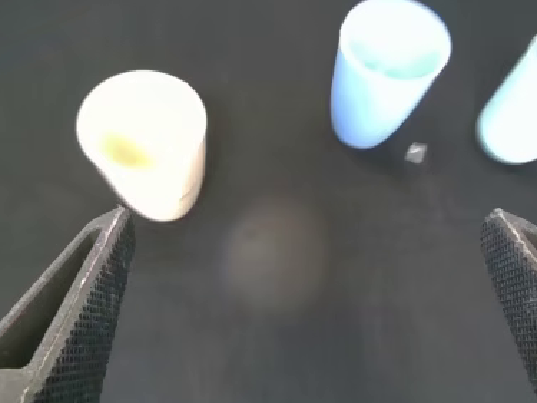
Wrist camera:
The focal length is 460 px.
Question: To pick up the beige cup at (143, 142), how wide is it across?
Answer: 77 mm.

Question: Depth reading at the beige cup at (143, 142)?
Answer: 349 mm.

